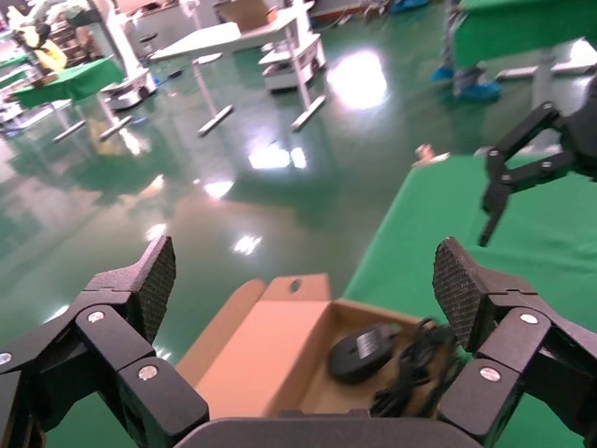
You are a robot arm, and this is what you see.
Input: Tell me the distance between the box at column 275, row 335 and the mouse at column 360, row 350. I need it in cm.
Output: 13.8
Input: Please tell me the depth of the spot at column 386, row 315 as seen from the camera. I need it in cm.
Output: 56.9
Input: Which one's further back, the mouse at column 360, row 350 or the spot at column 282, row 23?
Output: spot at column 282, row 23
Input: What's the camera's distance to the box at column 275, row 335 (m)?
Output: 0.616
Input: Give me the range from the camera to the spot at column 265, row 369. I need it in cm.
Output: 56.6
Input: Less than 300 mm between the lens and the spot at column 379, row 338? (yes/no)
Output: no
